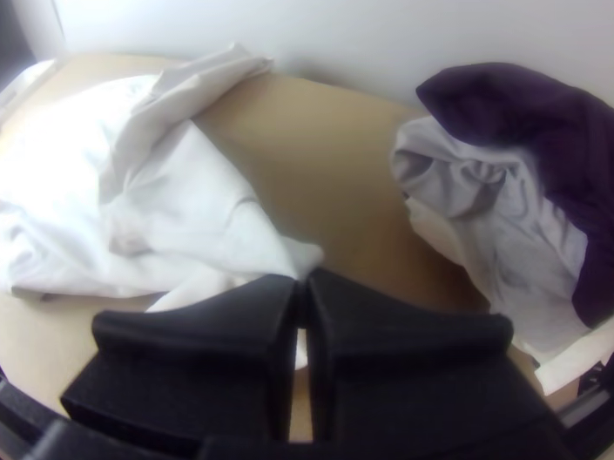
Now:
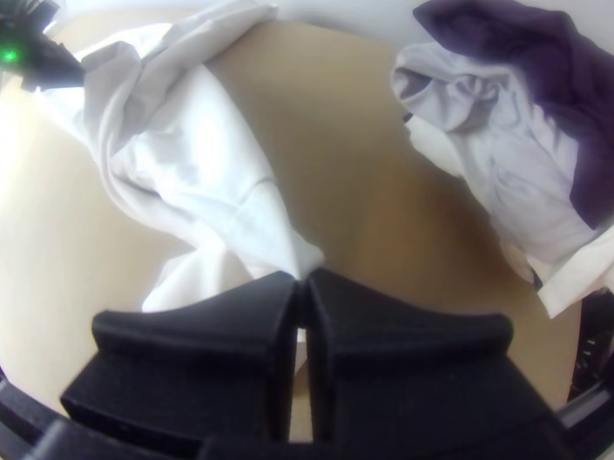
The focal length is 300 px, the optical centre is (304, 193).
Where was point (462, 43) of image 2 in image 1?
[468, 129]
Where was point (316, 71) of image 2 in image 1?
[313, 137]
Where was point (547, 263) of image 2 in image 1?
[545, 352]
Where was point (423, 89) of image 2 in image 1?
[425, 171]
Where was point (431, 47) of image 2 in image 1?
[435, 124]
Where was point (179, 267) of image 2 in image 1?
hidden
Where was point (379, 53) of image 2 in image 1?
[379, 111]
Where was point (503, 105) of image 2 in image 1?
[511, 192]
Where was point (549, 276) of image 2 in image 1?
[546, 360]
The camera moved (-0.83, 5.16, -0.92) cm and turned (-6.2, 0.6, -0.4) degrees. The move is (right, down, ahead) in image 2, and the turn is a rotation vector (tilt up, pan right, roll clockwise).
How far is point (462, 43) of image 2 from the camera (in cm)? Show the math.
Same point in image 1: (468, 129)
Lens distortion: too large to triangulate
Estimated depth ≈ 18.3 cm
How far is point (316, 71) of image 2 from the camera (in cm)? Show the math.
Same point in image 1: (313, 137)
Lens distortion: too large to triangulate
Estimated depth ≈ 38.6 cm
